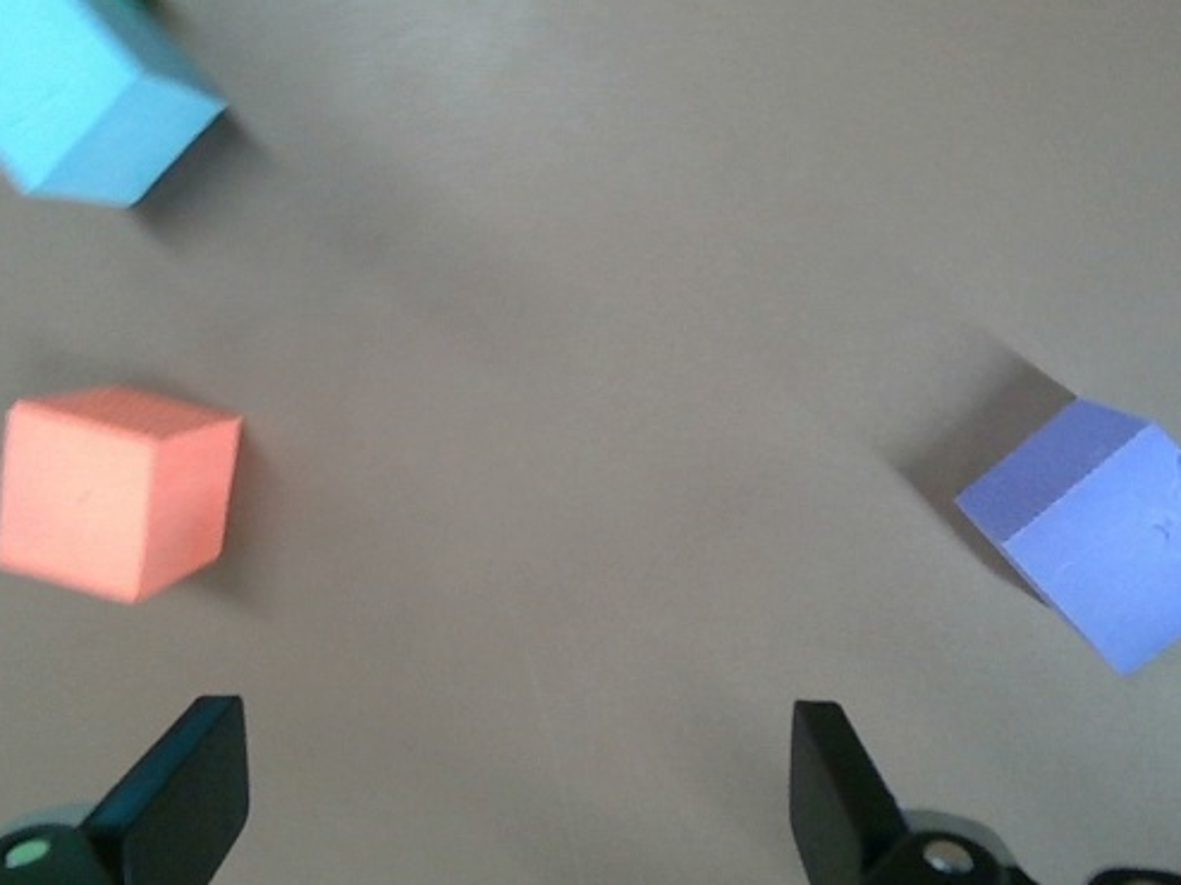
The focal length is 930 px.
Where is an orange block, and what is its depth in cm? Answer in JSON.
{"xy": [118, 493], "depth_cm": 33.5}
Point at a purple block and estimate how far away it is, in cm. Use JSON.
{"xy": [1112, 534], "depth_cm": 29.2}
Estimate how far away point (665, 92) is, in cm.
35.0
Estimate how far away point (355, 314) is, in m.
0.377
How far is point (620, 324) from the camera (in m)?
0.364
